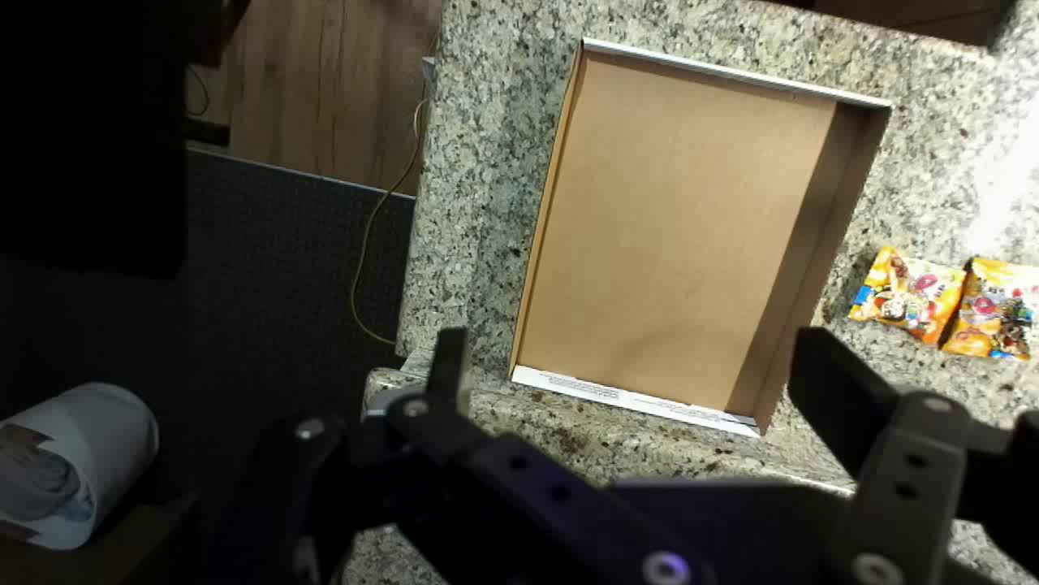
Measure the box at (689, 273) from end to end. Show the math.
True size: about 40.7 cm
Edges: (658, 414), (734, 70)
Size in the image = sqrt((734 - 658)^2 + (414 - 70)^2) = 352 px
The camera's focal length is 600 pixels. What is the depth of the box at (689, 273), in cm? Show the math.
Depth = focal length * true size / size in the image = 600 * 40.7 / 352 = 69.4 cm
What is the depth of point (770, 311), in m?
0.716
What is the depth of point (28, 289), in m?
1.801
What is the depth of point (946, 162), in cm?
64.5
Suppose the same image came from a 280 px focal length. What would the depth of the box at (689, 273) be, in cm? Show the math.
Depth = focal length * true size / size in the image = 280 * 40.7 / 352 = 32.4 cm
